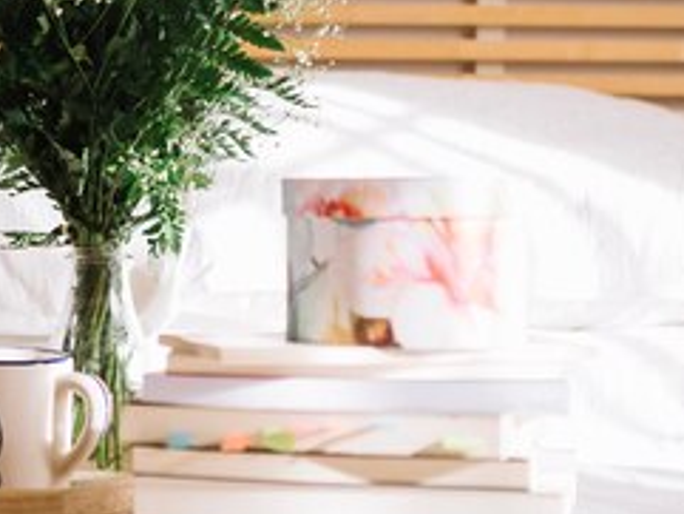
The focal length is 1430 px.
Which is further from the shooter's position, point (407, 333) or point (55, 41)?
point (55, 41)

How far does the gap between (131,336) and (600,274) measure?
885 millimetres

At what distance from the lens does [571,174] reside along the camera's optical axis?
74.6 inches

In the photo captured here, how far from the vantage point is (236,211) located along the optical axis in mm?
1791

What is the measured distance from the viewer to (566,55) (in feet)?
8.22

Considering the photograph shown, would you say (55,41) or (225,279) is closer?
(55,41)

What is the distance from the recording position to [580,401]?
5.21 feet

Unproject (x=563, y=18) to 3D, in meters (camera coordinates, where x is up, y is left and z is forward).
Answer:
(0.41, -0.38, 2.50)

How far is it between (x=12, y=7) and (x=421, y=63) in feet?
4.95

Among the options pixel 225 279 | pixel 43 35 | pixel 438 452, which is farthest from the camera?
pixel 225 279

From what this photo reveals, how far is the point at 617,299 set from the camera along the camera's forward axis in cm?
185

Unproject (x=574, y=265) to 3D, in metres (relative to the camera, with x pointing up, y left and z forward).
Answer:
(-0.01, -0.29, 1.83)

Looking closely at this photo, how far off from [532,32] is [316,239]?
1707mm

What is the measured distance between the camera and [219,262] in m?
1.74

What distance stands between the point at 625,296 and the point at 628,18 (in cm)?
83

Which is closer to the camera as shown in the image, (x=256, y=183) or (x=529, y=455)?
(x=529, y=455)

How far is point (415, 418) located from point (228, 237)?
37.1 inches

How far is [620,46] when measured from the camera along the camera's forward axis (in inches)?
99.2

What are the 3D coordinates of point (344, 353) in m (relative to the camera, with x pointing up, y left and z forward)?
(-0.06, 0.00, 0.87)

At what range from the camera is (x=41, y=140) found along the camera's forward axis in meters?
1.08

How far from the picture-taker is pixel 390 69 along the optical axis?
250 cm

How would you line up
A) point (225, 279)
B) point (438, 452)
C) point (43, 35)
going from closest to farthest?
point (438, 452) < point (43, 35) < point (225, 279)

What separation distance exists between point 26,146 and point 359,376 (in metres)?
0.36
